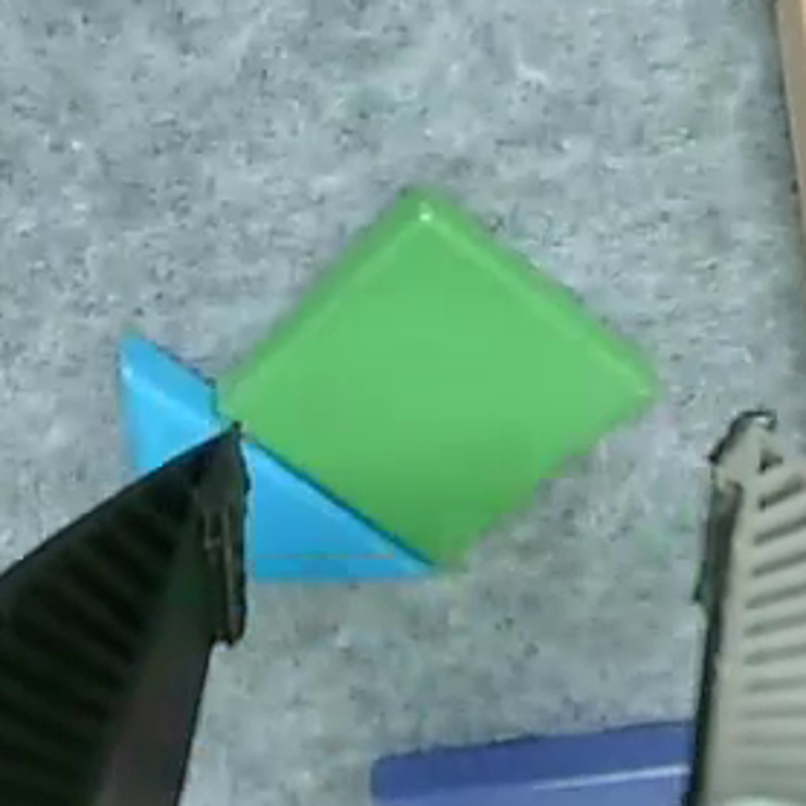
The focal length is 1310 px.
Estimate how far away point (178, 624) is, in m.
0.110
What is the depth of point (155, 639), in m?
0.102
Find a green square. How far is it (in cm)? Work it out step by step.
Pixel: (433, 363)
Opposite edges: (334, 497), (546, 275)
Apparent size = √((546 − 334)² + (497 − 275)²) = 307 px
Actual size ≈ 3.6 cm
Distance from the camera = focal length × actual size ÷ apparent size = 1310 × 3.6 ÷ 307 = 15.4 cm
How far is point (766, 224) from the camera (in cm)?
14.4
